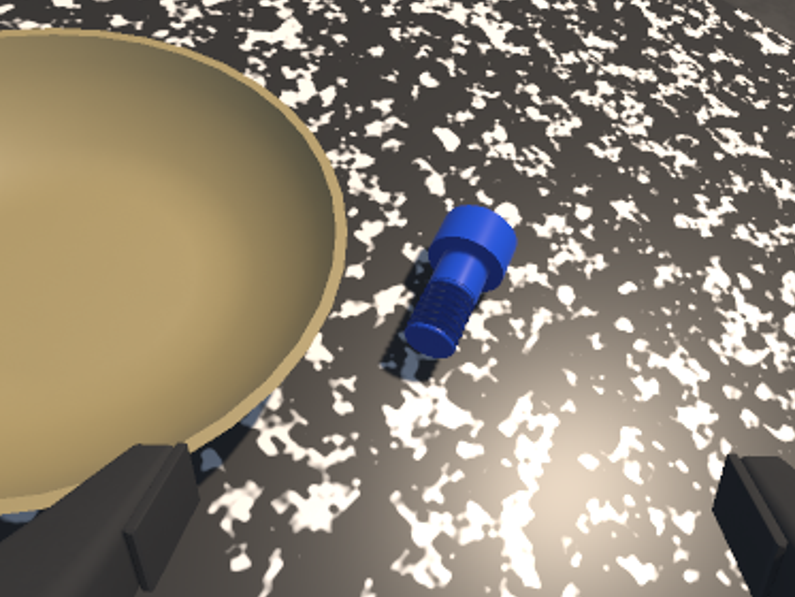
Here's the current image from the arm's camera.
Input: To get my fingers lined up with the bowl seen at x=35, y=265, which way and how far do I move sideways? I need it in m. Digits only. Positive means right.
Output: -0.118
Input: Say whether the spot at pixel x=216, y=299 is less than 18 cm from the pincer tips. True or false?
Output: True
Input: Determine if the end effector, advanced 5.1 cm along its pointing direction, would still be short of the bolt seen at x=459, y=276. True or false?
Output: True
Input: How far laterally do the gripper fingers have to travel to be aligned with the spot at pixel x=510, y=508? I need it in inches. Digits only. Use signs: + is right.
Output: 0.5
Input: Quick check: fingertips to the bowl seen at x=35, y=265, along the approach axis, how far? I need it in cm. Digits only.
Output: 8.4
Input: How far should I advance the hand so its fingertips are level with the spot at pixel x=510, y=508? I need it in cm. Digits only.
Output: 5.2
